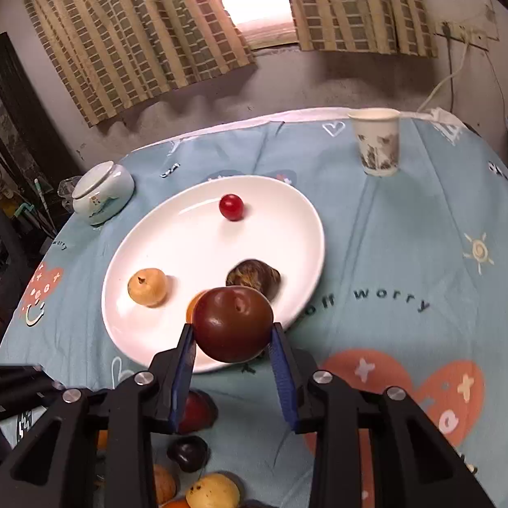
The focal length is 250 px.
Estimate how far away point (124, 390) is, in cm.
6.8
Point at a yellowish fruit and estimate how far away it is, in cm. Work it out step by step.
Location: (147, 287)
Edges: (142, 305), (157, 268)
Apparent size = sqrt((157 - 142)^2 + (305 - 268)^2) = 40 px
Actual size: about 4.3 cm
Distance = focal length * actual size / apparent size = 250 * 4.3 / 40 = 26.9 cm
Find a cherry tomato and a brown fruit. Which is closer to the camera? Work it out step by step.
Cherry tomato: pixel (231, 207), depth: about 29.3 cm
Brown fruit: pixel (252, 276), depth: about 21.6 cm
Depths: 21.6 < 29.3
Closer to the camera: brown fruit
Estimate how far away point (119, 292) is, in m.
0.281
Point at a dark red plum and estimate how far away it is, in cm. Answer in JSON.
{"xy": [233, 323], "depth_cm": 10.6}
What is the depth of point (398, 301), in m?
0.182
